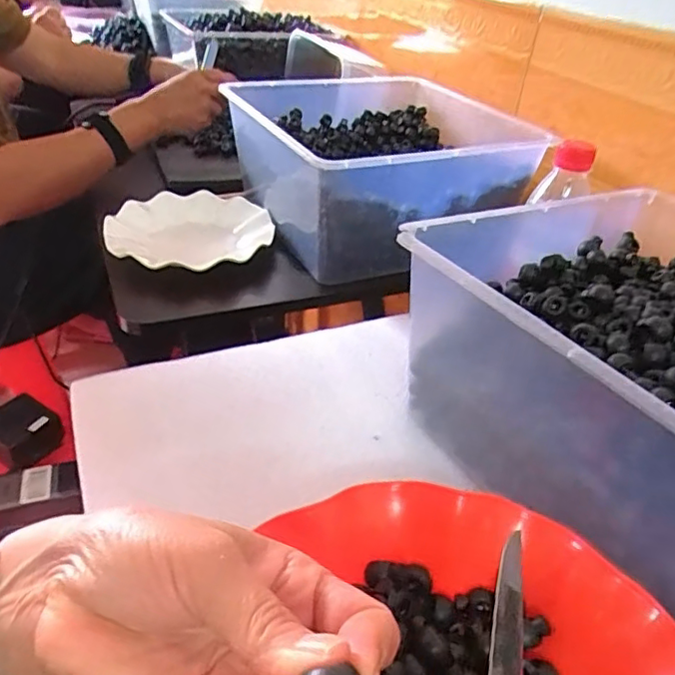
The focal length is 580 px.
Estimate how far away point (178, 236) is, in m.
0.650
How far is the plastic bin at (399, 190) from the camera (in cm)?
70.5
